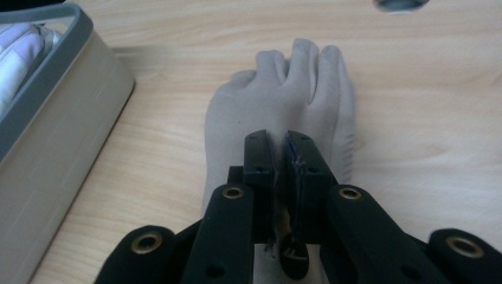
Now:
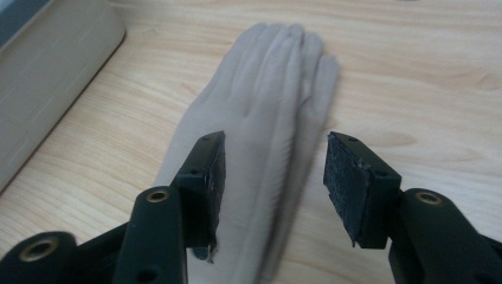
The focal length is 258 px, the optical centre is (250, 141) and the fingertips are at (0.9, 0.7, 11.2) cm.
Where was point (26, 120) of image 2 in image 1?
[56, 185]
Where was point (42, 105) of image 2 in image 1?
[69, 168]
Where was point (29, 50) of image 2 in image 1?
[53, 117]
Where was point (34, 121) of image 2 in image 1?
[64, 184]
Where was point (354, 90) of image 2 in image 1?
[374, 107]
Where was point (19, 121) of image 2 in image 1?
[50, 188]
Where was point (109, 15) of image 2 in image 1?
[119, 69]
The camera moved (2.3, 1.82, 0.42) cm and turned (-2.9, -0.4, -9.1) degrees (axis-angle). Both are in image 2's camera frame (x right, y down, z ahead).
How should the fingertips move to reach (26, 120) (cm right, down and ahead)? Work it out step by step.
Same point in image 1: (56, 185)
Lens distortion: small
With the camera's turn undone = (56, 185) rotated by (2.9, 0.4, 9.1) degrees = (56, 141)
Parallax in x = 56 - 26 = 30 px
Pixels from centre = 56 - 250 = -194 px
Depth = (focal length · move right - pixels from centre · move ahead) / parallax = (258 · 2.3 - (-194) · 0.42) / 30 = (593.4 - (-81.48)) / 30 = 674.88 / 30 = 22.5 cm
Right of the camera ≈ -19.7 cm
Down from the camera ≈ -1.9 cm
From the fingertips = (right, down, depth) - fingertips = (-19.7, -1.9, 22.5) - (0.9, 0.7, 11.2) = (-20.6, -2.6, 11.3) cm
Between the fingers? no
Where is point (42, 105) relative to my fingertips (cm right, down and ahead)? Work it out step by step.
Same point in image 1: (69, 168)
Lens distortion: small
With the camera's turn undone = (69, 168) rotated by (2.9, 0.4, 9.1) degrees = (71, 126)
Parallax in x = 71 - 42 = 29 px
Pixels from centre = 71 - 250 = -179 px
Depth = (focal length · move right - pixels from centre · move ahead) / parallax = (258 · 2.3 - (-179) · 0.42) / 29 = (593.4 - (-75.18)) / 29 = 668.58 / 29 = 23.1 cm
Right of the camera ≈ -18.9 cm
Down from the camera ≈ -3.2 cm
From the fingertips = (right, down, depth) - fingertips = (-18.9, -3.2, 23.1) - (0.9, 0.7, 11.2) = (-19.8, -3.9, 11.9) cm
Between the fingers? no
